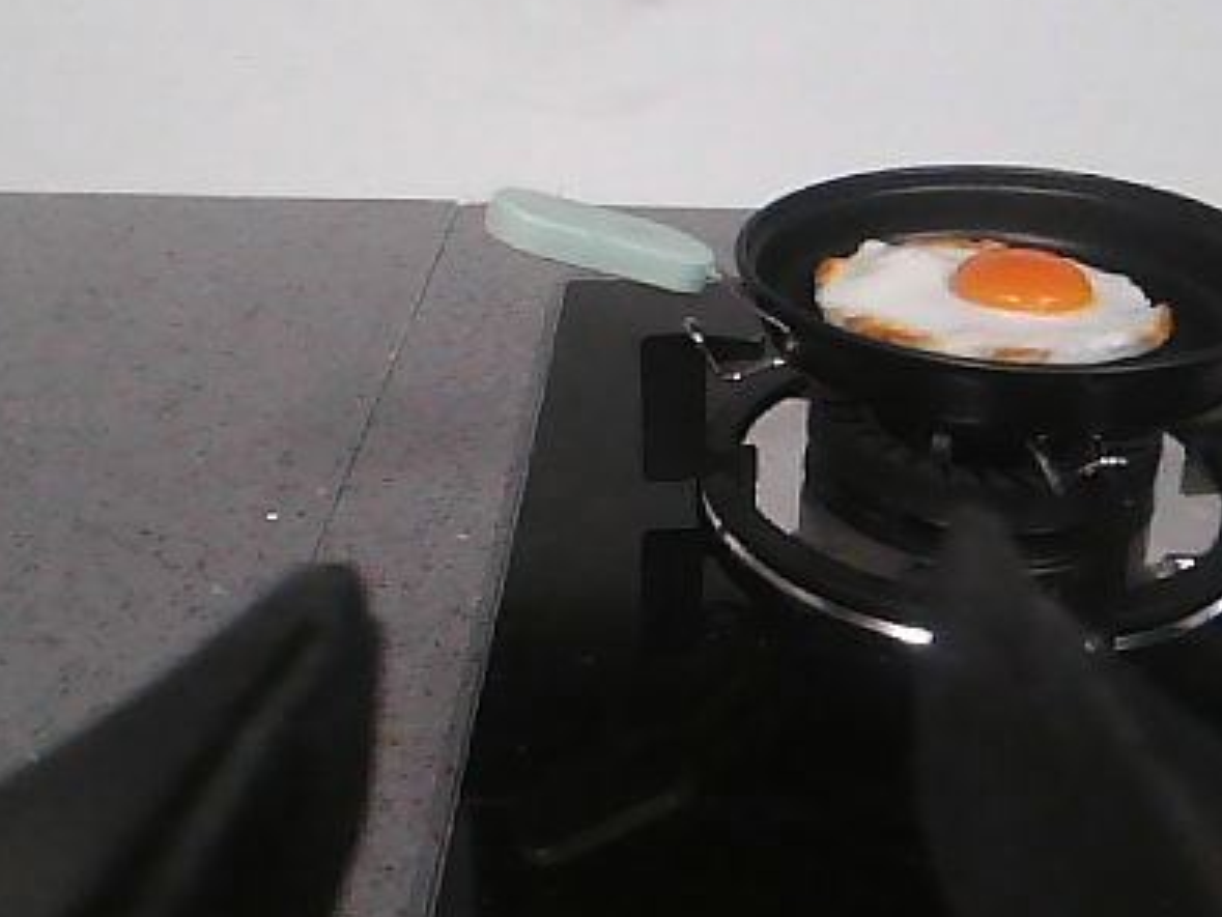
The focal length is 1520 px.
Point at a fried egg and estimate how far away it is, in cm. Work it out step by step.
Position in the image: (993, 299)
Edges: (815, 275), (1170, 324)
Span in the image = √((1170 - 815)² + (324 - 275)²) = 358 px
Real span ≈ 10.8 cm
Distance = focal length × real span / span in the image = 1520 × 10.8 / 358 = 45.9 cm
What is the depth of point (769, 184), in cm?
74.3
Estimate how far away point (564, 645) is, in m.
0.427
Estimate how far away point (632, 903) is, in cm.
34.2
